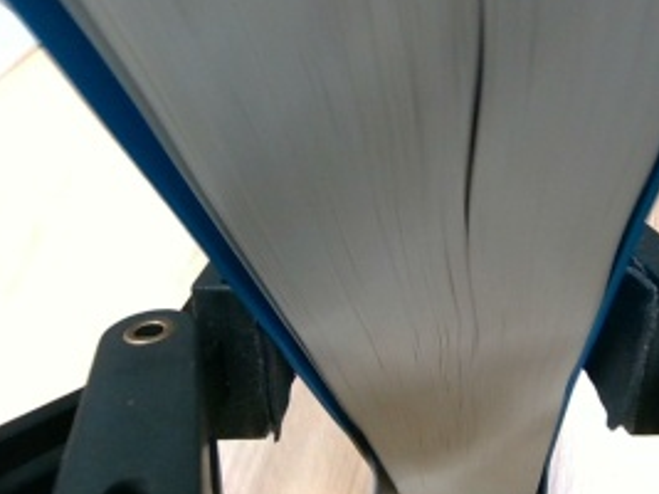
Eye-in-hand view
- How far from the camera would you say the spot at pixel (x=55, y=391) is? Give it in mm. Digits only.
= 180
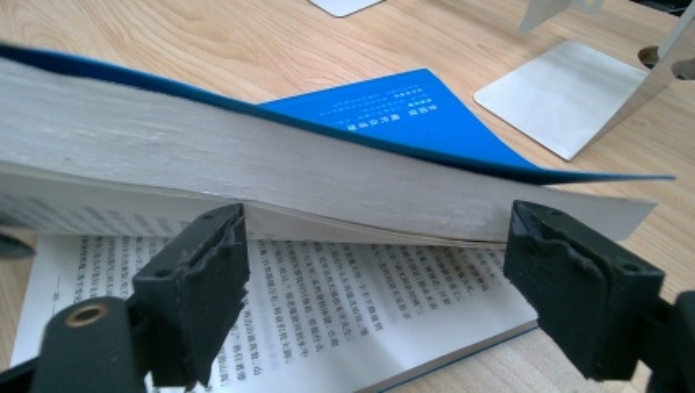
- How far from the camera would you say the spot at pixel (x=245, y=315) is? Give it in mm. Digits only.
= 172
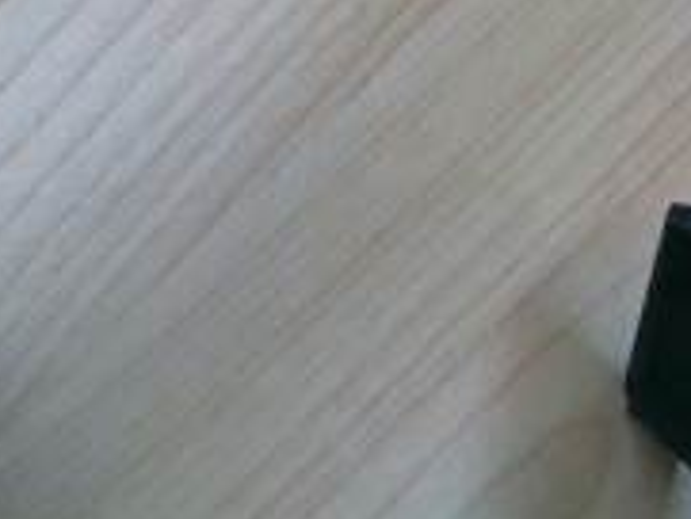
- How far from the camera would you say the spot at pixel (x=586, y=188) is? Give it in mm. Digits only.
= 117
